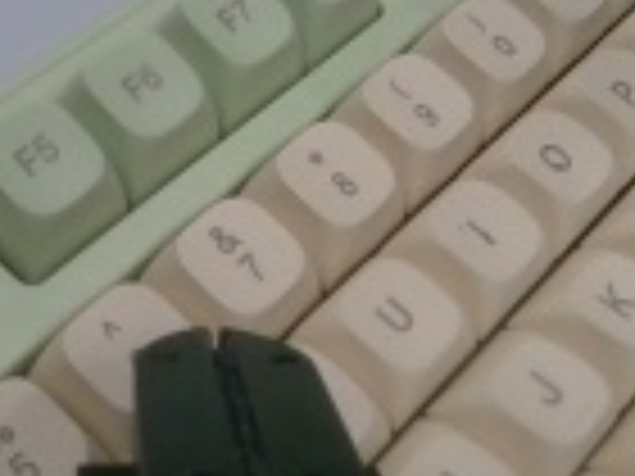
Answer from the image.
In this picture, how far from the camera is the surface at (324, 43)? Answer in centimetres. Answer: Looks like 15.6 centimetres.
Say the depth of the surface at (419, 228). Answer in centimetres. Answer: I'd estimate 13.7 centimetres.
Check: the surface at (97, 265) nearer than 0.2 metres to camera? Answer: yes
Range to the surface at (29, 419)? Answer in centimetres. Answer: About 10.4 centimetres from the camera.
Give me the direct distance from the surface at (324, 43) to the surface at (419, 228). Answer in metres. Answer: About 0.036 metres apart.
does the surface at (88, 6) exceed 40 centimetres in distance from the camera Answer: no
